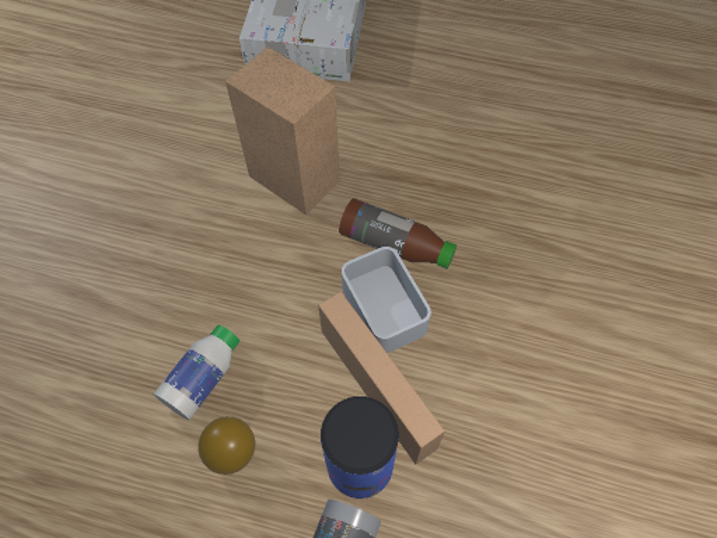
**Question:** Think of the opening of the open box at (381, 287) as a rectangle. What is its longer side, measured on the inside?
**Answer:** About 9.4 cm.

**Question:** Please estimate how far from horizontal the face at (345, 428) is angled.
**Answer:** About 0 degrees.

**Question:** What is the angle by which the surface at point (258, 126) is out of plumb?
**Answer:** About 0 degrees.

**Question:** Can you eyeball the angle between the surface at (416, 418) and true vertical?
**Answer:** About 90 degrees.

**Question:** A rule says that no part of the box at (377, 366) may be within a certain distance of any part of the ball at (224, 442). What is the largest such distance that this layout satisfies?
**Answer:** About 11.8 cm.

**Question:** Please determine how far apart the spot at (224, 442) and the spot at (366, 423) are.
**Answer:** About 14.8 cm.

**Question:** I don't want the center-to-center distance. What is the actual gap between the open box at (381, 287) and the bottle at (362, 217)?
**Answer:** About 0.5 cm.

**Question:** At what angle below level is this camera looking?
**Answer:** About 61 degrees.

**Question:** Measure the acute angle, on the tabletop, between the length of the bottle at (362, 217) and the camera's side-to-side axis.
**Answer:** About 25 degrees.

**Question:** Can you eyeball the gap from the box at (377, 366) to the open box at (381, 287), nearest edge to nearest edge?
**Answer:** About 0.9 cm.

